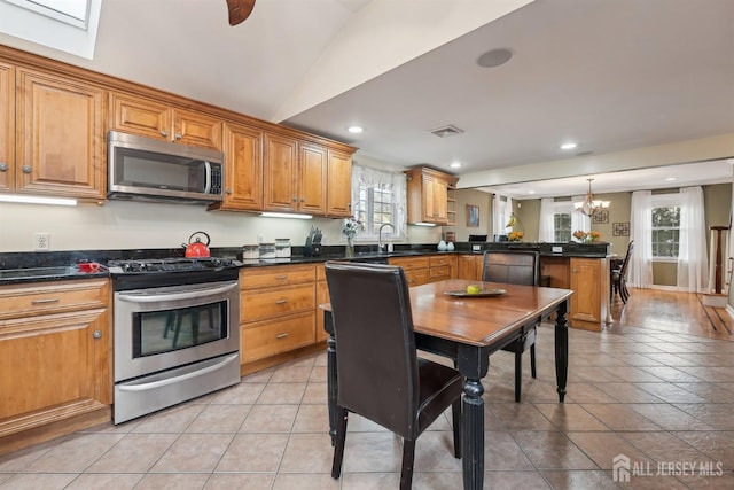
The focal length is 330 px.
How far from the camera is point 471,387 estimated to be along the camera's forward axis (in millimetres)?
1178

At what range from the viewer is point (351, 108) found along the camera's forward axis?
113 inches

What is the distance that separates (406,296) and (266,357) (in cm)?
201

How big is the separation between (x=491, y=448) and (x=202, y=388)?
1.87 m

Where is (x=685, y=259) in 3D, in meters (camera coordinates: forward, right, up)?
(7.02, 6.85, -0.32)

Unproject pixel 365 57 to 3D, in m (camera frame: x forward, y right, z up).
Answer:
(2.40, -0.01, 1.38)

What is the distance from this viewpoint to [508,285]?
7.72 ft

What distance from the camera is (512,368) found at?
2740 millimetres

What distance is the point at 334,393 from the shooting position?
64.6 inches

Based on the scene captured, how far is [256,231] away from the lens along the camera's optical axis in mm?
3324

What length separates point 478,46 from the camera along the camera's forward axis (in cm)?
197

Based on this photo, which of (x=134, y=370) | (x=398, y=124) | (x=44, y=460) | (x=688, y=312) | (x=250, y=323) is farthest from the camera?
(x=688, y=312)

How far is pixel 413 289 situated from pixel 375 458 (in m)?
0.96

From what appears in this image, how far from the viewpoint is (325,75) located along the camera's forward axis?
273 centimetres

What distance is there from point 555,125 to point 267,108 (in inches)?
114

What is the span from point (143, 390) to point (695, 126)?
542 cm

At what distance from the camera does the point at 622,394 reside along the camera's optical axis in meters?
2.30

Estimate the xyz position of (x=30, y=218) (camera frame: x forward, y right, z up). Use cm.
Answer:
(216, -223, 17)

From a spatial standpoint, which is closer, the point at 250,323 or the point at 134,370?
the point at 134,370

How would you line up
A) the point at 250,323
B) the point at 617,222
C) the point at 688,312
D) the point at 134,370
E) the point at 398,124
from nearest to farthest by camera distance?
1. the point at 134,370
2. the point at 250,323
3. the point at 398,124
4. the point at 688,312
5. the point at 617,222

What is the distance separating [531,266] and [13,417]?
127 inches

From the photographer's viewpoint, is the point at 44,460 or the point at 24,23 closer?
the point at 44,460
